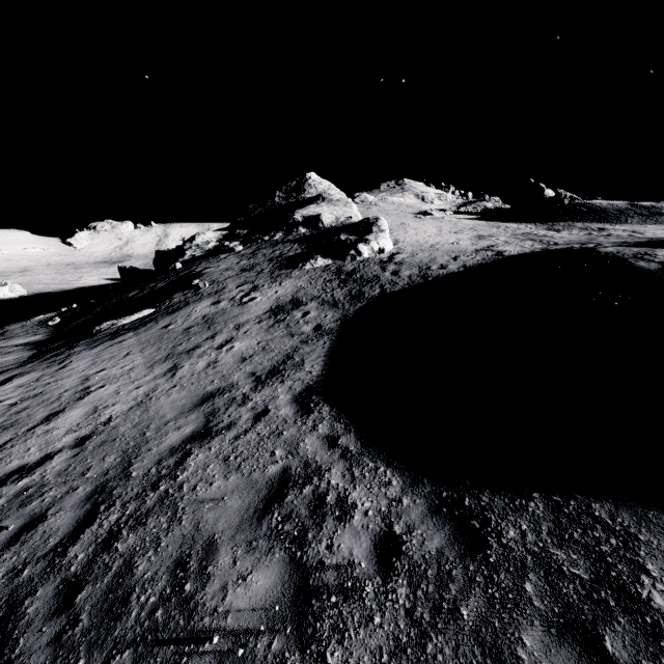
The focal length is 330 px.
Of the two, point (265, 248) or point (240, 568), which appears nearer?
point (240, 568)

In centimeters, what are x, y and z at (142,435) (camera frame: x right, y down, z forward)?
(-420, 229, 737)

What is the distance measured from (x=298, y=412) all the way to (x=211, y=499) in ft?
8.36

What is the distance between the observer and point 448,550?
4.04 meters

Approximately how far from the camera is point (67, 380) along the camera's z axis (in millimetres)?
10773

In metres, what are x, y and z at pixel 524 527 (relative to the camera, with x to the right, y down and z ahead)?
(2.37, 2.41, 4.09)

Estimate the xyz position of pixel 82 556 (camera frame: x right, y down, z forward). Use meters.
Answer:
(-3.59, 3.23, 4.77)

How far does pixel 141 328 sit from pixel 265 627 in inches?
596

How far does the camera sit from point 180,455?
21.1 ft

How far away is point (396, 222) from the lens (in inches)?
1366

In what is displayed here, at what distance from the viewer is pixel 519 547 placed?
3893 mm

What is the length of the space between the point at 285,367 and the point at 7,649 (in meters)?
6.88

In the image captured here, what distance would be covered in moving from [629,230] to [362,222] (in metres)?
22.2

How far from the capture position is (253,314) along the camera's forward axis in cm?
1512

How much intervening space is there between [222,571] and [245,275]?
20.2m

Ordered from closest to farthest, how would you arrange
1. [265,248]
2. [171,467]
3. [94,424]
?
[171,467] → [94,424] → [265,248]

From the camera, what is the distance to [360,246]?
22875 millimetres

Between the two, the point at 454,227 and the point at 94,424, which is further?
the point at 454,227

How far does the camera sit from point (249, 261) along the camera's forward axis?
26.6 m

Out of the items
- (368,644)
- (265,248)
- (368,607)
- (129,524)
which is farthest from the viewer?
(265,248)

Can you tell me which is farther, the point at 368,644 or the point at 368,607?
the point at 368,607

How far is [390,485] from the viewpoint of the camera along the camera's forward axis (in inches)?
203

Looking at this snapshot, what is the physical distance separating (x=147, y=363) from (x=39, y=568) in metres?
7.39
